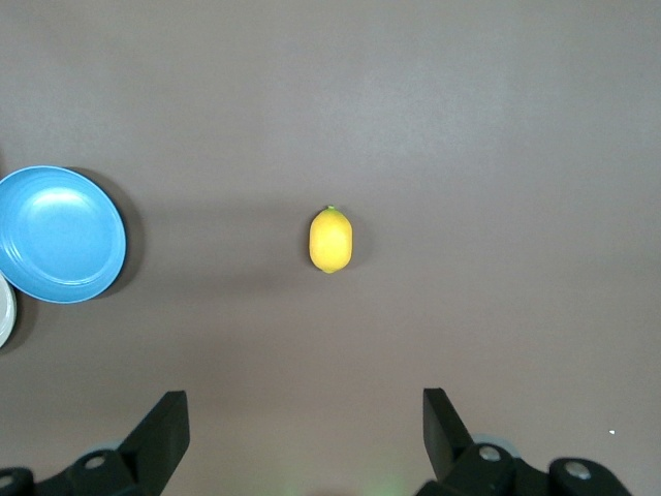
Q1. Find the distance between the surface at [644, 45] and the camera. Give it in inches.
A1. Its depth is about 20.8 in.

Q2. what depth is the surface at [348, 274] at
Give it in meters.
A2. The camera is 0.598 m from the surface at [348, 274].

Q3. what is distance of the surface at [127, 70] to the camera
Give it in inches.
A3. Depth: 21.2 in.

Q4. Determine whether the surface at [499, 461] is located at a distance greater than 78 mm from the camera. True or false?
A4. true

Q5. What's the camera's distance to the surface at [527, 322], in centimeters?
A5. Looks like 61.2 cm.

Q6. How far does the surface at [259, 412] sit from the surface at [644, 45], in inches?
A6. It comes to 30.1 in.

